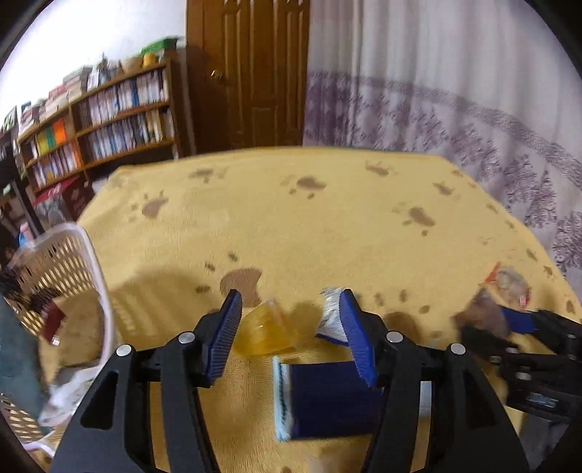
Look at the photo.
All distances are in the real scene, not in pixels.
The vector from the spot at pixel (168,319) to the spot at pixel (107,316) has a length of eight centimetres.
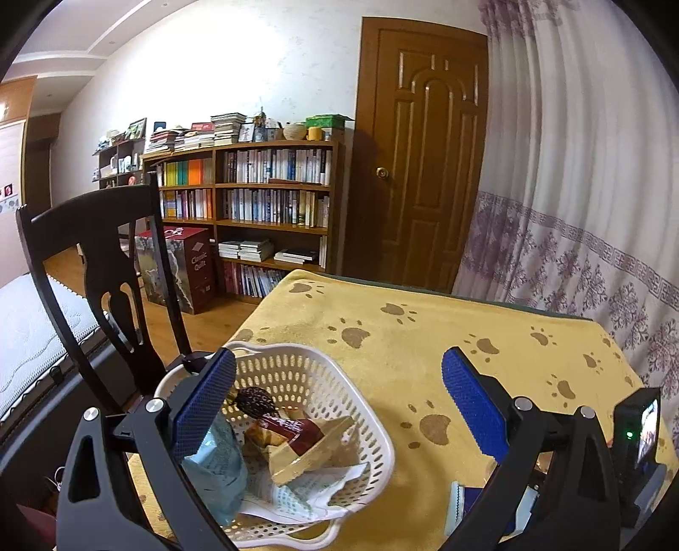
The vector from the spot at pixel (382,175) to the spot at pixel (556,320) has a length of one hundred thirty-four centimetres.
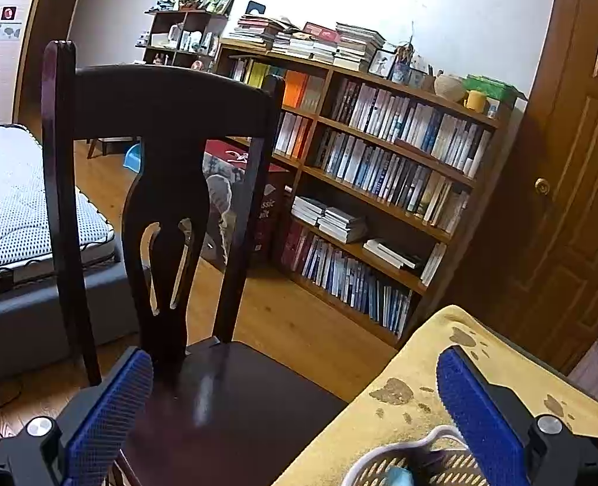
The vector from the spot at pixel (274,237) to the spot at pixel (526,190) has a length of one hundred twenty-seven centimetres.
